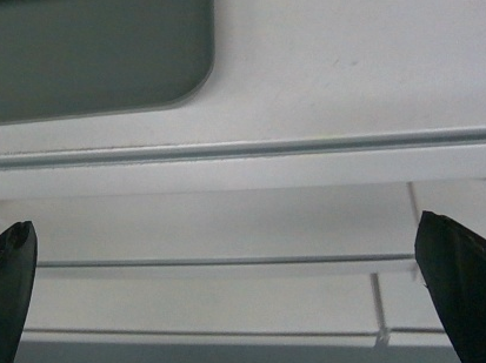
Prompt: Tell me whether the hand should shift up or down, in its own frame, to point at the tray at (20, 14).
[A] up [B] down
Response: [B]

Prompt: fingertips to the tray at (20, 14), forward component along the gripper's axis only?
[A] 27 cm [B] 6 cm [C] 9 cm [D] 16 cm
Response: [A]

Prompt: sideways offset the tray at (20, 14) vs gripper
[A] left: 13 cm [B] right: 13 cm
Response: [A]

